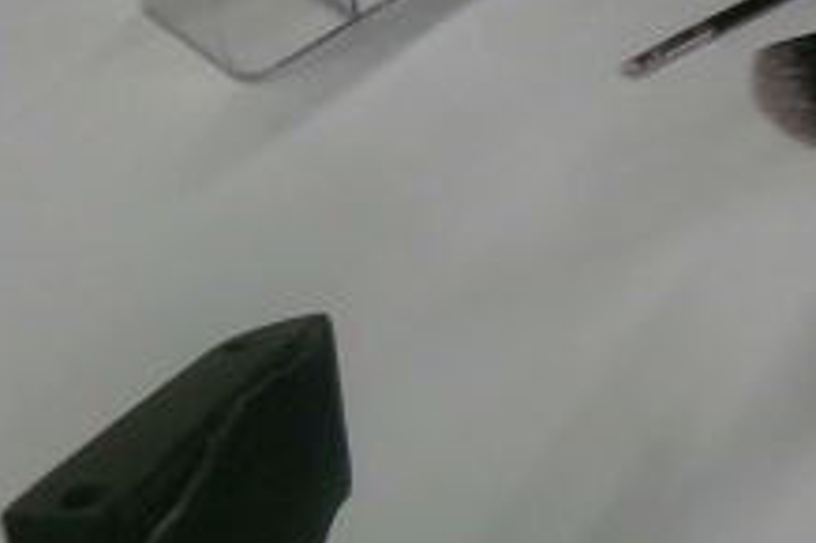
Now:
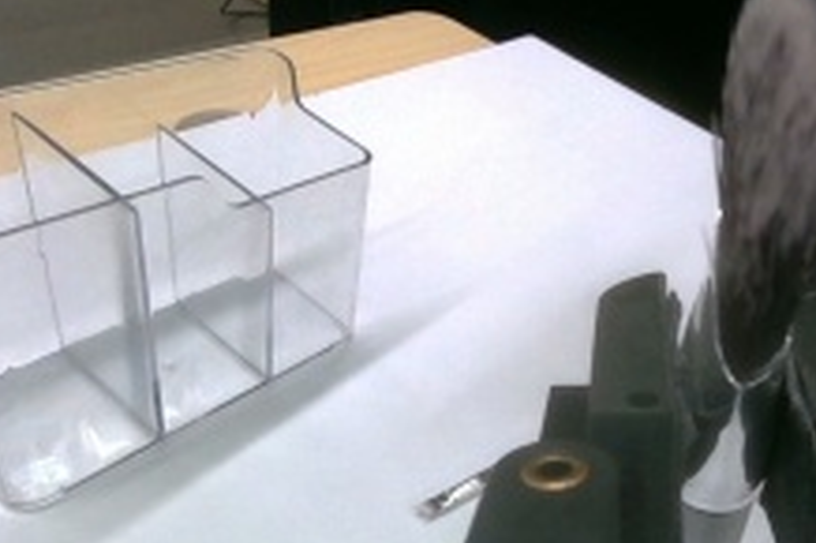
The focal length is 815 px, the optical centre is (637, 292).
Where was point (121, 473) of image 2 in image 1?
[327, 50]
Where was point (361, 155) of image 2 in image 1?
out of view
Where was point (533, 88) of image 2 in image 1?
out of view
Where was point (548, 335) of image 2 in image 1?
out of view
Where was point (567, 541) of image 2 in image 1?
on the gripper
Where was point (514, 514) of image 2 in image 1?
on the gripper
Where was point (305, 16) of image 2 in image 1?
out of view
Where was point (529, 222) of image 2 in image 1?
out of view
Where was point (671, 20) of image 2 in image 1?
out of view
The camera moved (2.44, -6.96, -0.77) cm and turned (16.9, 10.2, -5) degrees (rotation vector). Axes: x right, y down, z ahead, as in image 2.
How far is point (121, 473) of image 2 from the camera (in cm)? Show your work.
Match in image 1: (327, 50)
Lens distortion: small
With the camera's turn undone = (327, 50) rotated by (-16.9, -10.2, 5) degrees = (180, 255)
Parallax in y = 255 - 473 = -218 px
Pixels from centre = 255 - 292 = -37 px
Depth = (focal length × move down - pixels from centre × move ahead) / parallax = (815 × (-6.96) - (-37) × (-0.77)) / (-218) = (-5672.4 - 28.49) / (-218) = -5700.89 / (-218) = 26.2 cm
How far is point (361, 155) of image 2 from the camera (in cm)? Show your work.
Match in image 1: out of view, so can't triangulate
Estimated depth ≈ 28.1 cm
